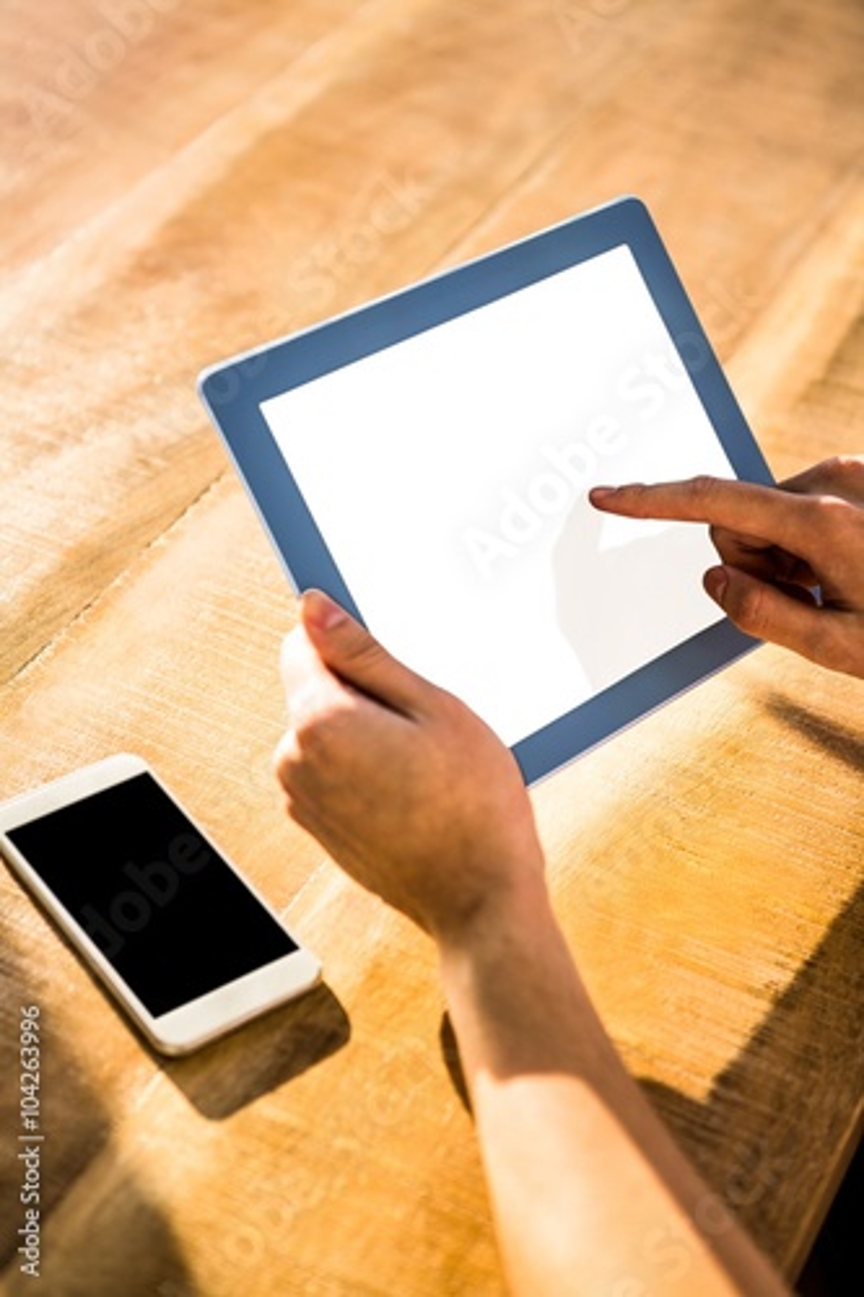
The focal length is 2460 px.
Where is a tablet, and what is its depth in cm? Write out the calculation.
Position in the image: (502, 478)
Edges: (372, 307), (673, 691)
Size in the image = sqrt((673 - 372)**2 + (691 - 307)**2) = 488 px
True size ~ 20.5 cm
Distance = focal length * true size / size in the image = 2460 * 20.5 / 488 = 103.3 cm
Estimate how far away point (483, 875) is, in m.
0.934
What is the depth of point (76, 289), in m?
1.341
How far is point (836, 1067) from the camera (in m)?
0.976
